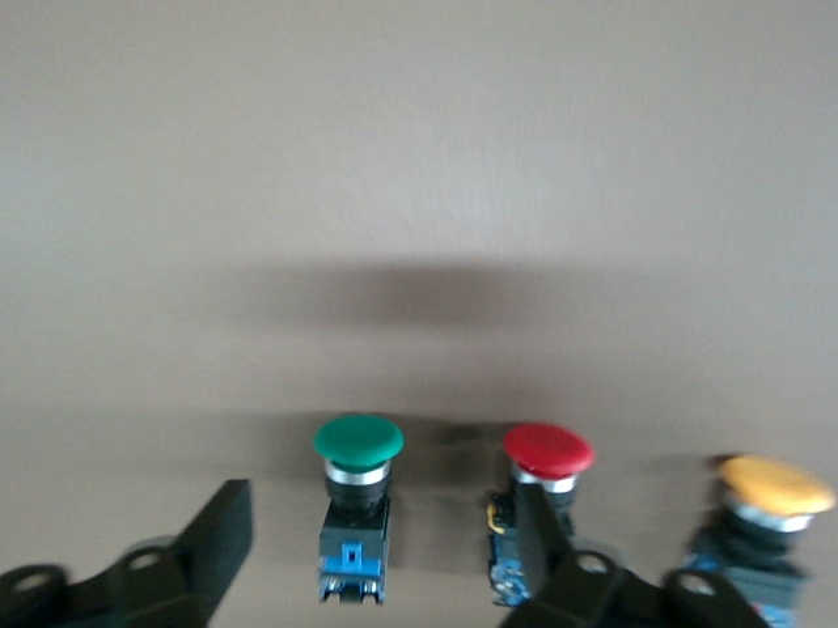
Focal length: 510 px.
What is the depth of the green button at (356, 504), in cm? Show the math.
True size ≈ 8.4 cm
Edge pixels: (352, 602), (360, 415)
Apparent size = √((360 - 352)² + (602 - 415)²) = 187 px
Distance from the camera = focal length · true size / apparent size = 510 · 8.4 / 187 = 22.9 cm
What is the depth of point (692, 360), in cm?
23.6
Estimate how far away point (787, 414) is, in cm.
23.7
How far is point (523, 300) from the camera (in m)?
0.235
